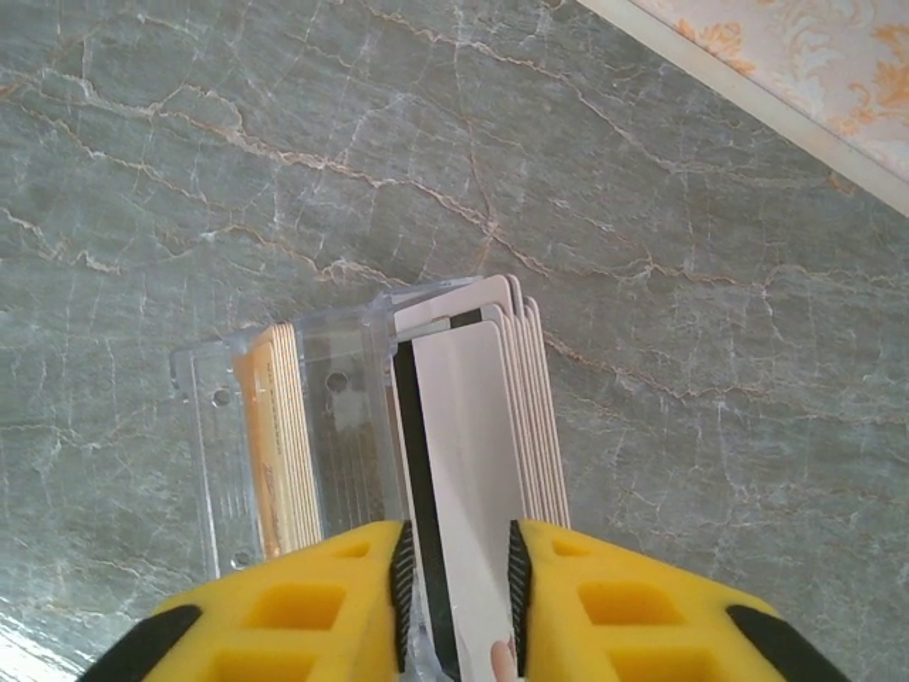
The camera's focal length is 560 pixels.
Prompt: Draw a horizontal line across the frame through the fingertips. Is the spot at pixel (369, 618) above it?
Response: no

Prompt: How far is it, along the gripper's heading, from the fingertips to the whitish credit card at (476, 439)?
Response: approx. 1.1 inches

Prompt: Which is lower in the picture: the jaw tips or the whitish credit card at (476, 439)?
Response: the jaw tips

